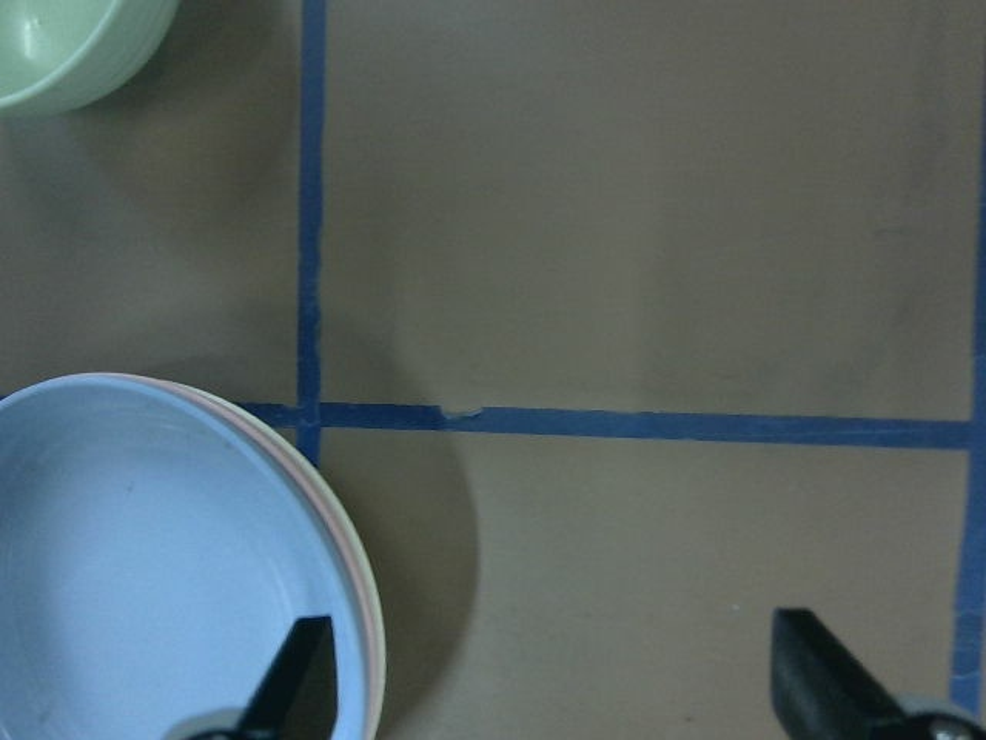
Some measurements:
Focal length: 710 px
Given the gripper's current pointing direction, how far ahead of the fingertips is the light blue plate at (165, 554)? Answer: 5.1 inches in the pointing direction.
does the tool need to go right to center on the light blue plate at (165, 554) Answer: no
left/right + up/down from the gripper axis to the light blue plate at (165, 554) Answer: Move 5.8 inches to the left and 1.1 inches down.
